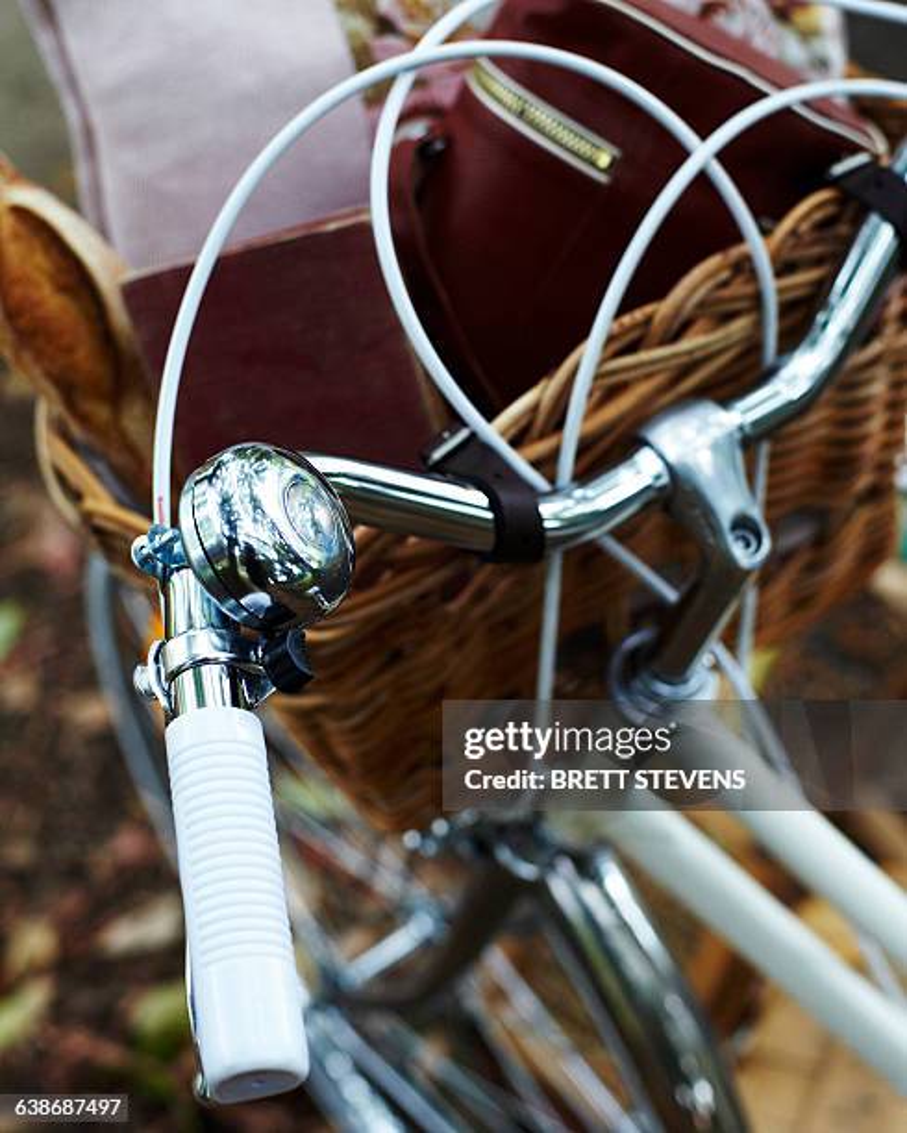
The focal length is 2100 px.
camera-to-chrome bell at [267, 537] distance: 637 mm
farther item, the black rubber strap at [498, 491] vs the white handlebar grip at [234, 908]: The black rubber strap
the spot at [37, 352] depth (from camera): 860 mm
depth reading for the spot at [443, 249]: 900 mm
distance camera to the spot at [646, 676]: 872 mm
